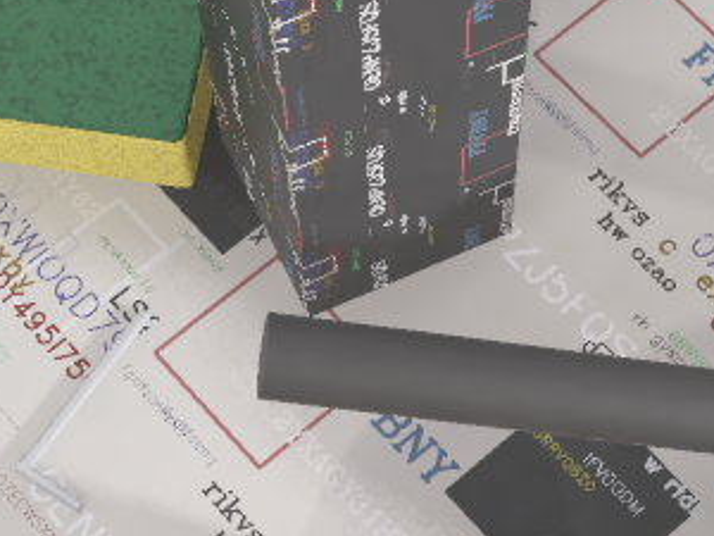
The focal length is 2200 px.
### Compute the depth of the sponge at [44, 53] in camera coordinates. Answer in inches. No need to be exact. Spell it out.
Twenty-seven inches.

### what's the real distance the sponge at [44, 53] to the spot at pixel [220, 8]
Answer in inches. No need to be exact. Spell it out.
Four inches.

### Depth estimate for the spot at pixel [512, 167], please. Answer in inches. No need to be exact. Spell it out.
Twenty-five inches.

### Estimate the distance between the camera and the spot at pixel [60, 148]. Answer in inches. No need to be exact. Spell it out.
Twenty-seven inches.

